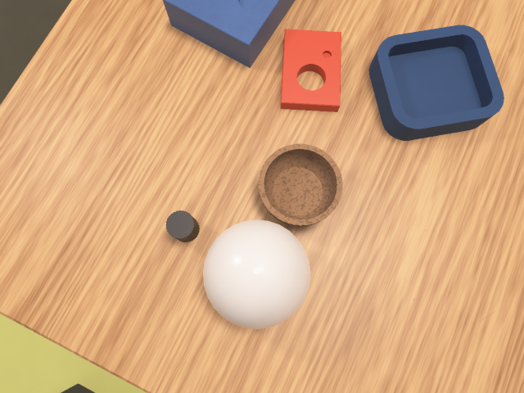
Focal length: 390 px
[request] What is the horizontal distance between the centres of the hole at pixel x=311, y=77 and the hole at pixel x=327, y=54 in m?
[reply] about 0.023 metres
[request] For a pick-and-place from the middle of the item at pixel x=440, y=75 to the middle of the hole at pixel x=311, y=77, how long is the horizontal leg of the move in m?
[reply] about 0.093 metres
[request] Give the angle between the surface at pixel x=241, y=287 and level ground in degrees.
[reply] about 22°
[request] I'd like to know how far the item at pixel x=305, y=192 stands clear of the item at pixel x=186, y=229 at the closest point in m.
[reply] about 0.047 metres
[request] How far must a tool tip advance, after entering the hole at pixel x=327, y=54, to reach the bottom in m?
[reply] about 0.003 metres
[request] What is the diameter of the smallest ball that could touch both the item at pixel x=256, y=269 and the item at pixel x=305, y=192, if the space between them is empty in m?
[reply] about 0.006 metres
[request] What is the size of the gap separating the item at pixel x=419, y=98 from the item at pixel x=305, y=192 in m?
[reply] about 0.056 metres
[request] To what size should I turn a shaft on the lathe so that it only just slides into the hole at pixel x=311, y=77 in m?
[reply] about 0.022 metres
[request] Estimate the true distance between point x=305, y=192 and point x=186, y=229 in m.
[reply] about 0.090 metres
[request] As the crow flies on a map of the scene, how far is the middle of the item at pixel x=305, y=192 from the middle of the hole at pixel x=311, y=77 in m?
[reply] about 0.089 metres
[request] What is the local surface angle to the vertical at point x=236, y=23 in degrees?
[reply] about 90°
